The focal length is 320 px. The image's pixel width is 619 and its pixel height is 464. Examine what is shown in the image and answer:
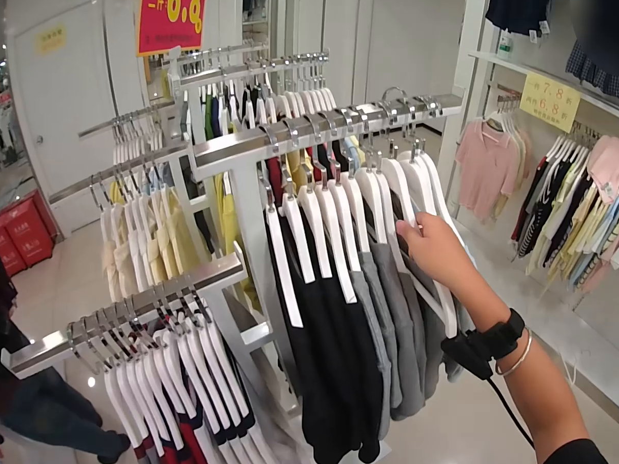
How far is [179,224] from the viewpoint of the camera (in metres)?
0.789

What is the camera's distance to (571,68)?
2.733ft

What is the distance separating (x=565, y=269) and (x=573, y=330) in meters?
0.521

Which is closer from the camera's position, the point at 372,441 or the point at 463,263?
the point at 463,263

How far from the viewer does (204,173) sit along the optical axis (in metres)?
0.290

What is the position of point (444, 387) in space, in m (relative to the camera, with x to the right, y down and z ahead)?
(0.511, 0.636, 1.083)

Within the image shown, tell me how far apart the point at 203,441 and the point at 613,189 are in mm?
1548

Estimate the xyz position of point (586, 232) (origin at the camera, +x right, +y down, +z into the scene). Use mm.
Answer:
(1173, 8, 983)

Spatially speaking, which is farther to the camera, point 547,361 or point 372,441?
point 372,441

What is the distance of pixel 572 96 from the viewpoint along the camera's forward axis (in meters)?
0.923

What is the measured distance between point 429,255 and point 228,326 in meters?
0.284

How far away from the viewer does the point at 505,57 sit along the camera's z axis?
1.385 m

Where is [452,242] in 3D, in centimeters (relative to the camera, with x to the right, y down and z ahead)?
(15.3, 1.2, 31.9)

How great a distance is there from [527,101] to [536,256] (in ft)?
2.643

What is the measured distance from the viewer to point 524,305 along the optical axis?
1.638 meters

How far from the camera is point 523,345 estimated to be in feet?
0.853

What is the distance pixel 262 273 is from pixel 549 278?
5.383 ft

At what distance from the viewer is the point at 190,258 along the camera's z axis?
801mm

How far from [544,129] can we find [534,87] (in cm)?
44.3

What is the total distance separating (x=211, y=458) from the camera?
0.352 metres

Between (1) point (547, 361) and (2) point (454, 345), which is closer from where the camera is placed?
(1) point (547, 361)
